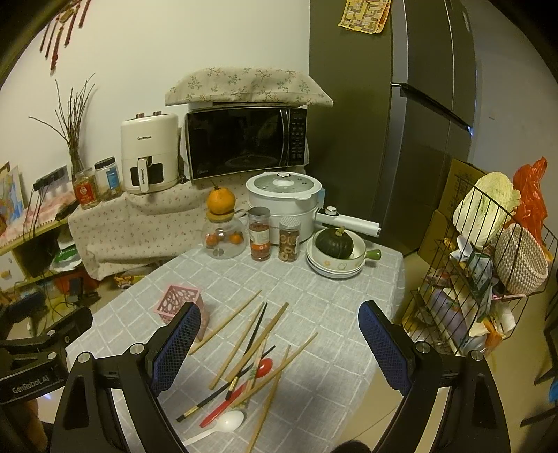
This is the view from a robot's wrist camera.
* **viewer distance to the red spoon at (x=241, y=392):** 12.1 inches.
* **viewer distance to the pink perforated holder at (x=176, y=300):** 15.7 inches.
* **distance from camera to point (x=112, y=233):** 25.2 inches.
